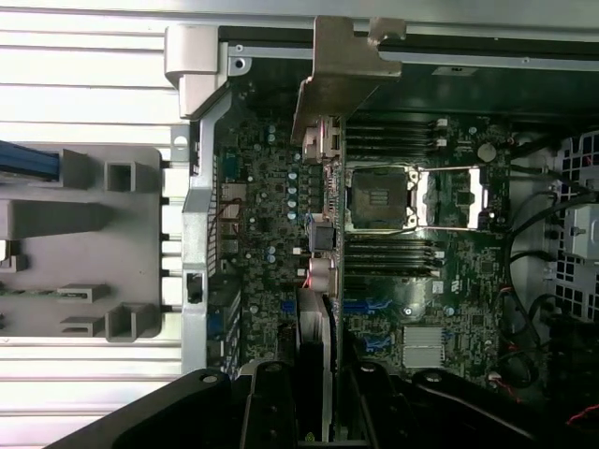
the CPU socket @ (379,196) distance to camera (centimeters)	38.7
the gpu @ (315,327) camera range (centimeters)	13.3
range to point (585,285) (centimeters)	36.8
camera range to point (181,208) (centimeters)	40.2
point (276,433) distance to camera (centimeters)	7.4
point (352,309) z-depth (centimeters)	39.0
